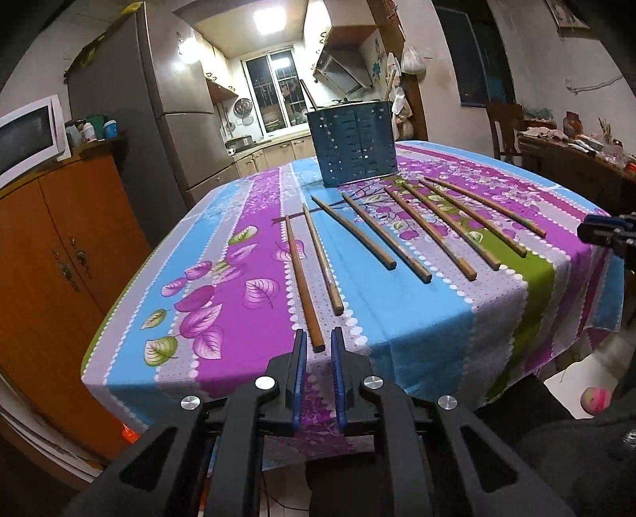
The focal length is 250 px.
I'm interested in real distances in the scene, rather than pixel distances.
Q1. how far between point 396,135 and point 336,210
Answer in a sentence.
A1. Going straight from point 396,135 to point 336,210 covers 161.7 cm.

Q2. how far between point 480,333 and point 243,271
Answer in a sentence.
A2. Going straight from point 480,333 to point 243,271 covers 22.5 cm.

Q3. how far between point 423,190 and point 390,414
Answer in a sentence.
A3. Going straight from point 423,190 to point 390,414 covers 33.6 cm.

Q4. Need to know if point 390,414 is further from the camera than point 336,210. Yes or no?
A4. No

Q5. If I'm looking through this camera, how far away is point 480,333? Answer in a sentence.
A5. The estimated depth of point 480,333 from the camera is 14.3 cm.

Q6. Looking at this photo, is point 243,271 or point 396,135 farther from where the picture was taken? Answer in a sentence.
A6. Between point 243,271 and point 396,135, the object deeper in the scene is point 396,135.

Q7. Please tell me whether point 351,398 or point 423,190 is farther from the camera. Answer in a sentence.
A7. Of point 351,398 and point 423,190, the one farther from the camera is point 423,190.

